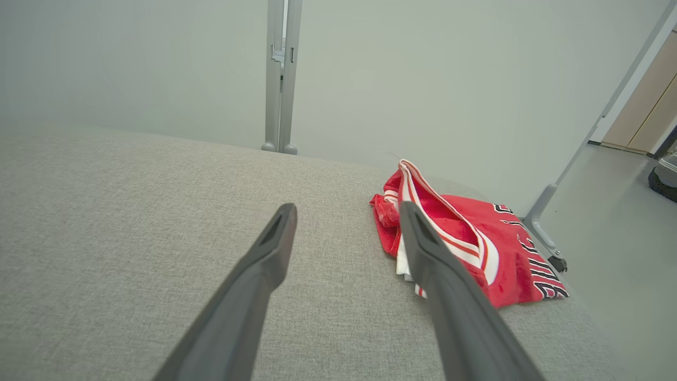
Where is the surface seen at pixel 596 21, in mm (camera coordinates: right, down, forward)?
(676, -437, 620)

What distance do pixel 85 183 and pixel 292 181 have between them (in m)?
0.23

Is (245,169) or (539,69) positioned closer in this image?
(245,169)

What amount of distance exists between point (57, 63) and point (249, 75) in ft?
1.53

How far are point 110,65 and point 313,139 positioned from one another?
0.53 meters

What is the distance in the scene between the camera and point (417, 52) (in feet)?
2.12

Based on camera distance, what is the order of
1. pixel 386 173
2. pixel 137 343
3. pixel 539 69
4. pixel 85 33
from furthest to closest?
pixel 539 69
pixel 85 33
pixel 386 173
pixel 137 343

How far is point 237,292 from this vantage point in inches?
2.69

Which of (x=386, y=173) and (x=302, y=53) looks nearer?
(x=386, y=173)

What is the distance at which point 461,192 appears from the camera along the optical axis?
457mm

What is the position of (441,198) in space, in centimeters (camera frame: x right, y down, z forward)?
(12.2, 1.0, 30.1)

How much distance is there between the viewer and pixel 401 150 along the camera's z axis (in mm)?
794

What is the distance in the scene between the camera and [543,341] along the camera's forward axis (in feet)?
0.73

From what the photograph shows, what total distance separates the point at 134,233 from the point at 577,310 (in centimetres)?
45.1

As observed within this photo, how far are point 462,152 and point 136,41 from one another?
0.93 meters

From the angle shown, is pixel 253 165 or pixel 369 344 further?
pixel 253 165

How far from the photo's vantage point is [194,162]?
0.36 m

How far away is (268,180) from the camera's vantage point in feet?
1.14

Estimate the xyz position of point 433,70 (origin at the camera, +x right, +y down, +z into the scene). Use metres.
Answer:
(0.257, -0.314, 0.674)

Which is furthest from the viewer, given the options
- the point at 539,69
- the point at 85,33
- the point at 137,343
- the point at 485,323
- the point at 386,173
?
the point at 539,69

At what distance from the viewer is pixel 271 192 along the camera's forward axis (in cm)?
32.4

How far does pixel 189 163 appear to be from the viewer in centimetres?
35.4

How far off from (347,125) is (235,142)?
0.32 m
